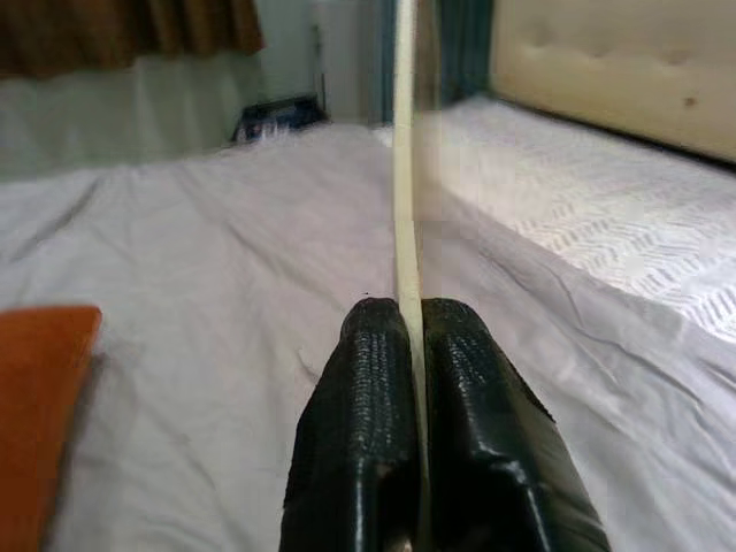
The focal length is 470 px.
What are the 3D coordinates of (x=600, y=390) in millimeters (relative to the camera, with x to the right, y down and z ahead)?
(217, 107, 437)

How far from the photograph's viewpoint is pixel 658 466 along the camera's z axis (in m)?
0.374

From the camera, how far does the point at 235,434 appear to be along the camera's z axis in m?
0.427

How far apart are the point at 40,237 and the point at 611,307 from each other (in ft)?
2.731

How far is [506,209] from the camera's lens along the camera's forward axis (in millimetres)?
795

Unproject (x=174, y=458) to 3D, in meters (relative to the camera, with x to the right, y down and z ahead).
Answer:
(-0.174, 0.160, 0.410)

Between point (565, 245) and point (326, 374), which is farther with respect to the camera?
point (565, 245)

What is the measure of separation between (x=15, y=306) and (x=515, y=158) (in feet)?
2.902

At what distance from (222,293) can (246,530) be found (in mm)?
323

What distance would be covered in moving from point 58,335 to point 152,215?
0.402m

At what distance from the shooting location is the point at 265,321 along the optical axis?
0.556 m

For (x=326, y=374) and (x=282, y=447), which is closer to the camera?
(x=326, y=374)

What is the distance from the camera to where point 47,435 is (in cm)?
36.4

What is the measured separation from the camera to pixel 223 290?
61.2cm

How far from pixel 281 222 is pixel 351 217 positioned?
11.4 cm

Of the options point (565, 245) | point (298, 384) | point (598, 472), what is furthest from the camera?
point (565, 245)

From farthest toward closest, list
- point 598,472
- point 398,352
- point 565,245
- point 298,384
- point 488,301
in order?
point 565,245 → point 488,301 → point 298,384 → point 598,472 → point 398,352

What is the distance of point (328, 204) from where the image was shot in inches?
31.54

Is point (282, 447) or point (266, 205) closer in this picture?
point (282, 447)

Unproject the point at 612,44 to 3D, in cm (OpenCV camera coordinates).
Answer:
(49.3, -47.5, 94.1)

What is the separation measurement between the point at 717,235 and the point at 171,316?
30.66 inches

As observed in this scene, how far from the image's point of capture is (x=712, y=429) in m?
0.398

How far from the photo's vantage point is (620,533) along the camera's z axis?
1.095 feet
